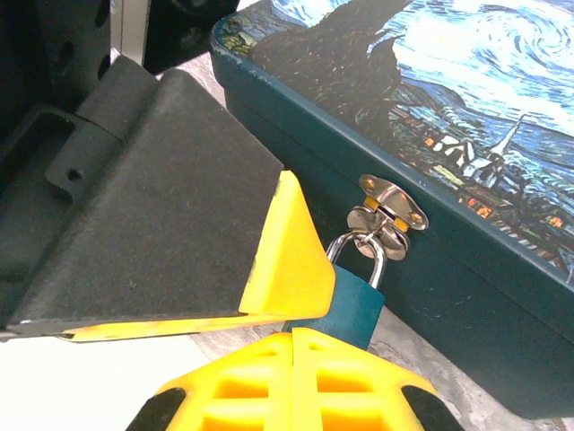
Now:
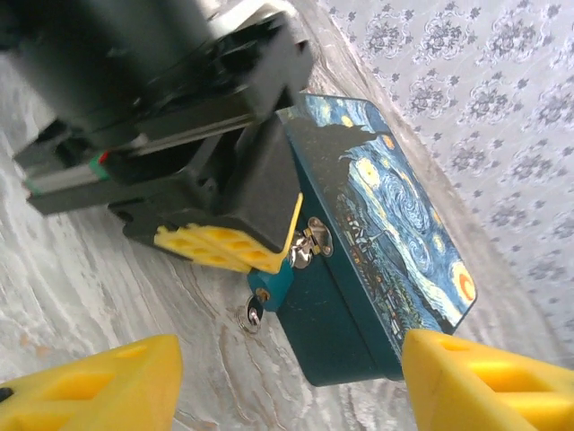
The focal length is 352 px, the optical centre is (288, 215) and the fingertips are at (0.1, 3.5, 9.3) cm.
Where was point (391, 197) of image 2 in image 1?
[507, 52]
